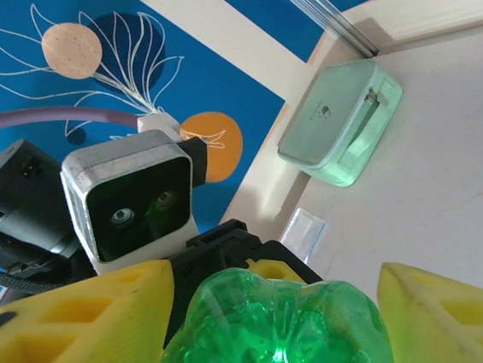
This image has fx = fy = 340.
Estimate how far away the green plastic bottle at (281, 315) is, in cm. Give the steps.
Real span ≈ 5.0 cm
Edges: (187, 315), (380, 315)
Span in pixels = 380 - 187 = 193 px
Distance from the camera = focal length · real span / span in pixels = 340 · 5.0 / 193 = 8.8 cm
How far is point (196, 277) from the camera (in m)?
0.158
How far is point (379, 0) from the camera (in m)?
0.706
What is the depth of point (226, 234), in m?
0.184
